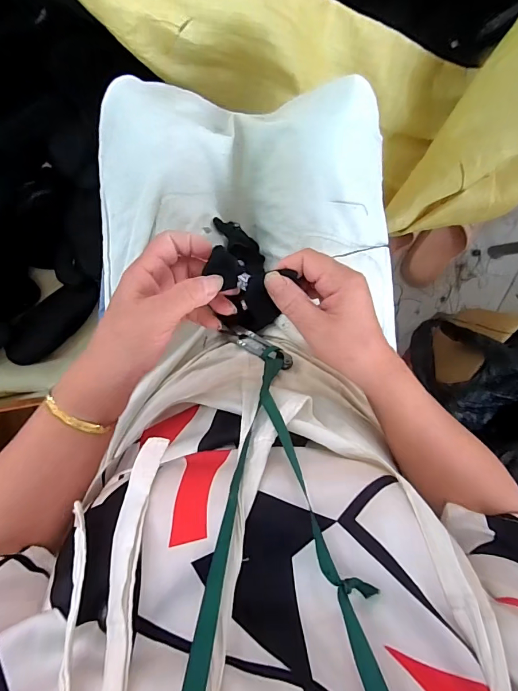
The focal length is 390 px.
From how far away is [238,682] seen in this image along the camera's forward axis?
0.546 ft

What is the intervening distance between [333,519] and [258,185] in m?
0.38

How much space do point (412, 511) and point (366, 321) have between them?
0.452 feet

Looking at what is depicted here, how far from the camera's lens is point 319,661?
0.587 feet

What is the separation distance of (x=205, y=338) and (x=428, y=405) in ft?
0.81

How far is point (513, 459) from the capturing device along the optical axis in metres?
0.70

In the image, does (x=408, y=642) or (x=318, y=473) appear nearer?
(x=408, y=642)

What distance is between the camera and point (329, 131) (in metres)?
0.40

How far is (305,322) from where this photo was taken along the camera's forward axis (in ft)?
1.01

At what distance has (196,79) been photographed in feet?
1.80

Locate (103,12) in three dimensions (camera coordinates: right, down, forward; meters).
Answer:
(-0.176, -0.377, 0.441)

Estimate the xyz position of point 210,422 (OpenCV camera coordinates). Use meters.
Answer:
(-0.042, 0.066, 0.336)

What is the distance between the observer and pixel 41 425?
0.988ft

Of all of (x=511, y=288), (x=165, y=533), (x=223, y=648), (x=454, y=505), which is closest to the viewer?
(x=223, y=648)

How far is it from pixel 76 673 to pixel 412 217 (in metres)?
0.70

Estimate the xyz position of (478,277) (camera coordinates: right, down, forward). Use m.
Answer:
(0.525, -0.162, 0.932)

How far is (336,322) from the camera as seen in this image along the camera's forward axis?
0.993 ft

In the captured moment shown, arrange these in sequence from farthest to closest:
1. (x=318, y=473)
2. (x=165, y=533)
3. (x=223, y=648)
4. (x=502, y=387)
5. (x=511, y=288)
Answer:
(x=511, y=288), (x=502, y=387), (x=318, y=473), (x=165, y=533), (x=223, y=648)

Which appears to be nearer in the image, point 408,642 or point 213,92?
point 408,642

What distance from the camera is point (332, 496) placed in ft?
0.82

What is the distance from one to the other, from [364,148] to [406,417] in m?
0.29

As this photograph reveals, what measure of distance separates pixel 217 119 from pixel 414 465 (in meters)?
0.45

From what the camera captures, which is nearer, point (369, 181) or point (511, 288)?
point (369, 181)
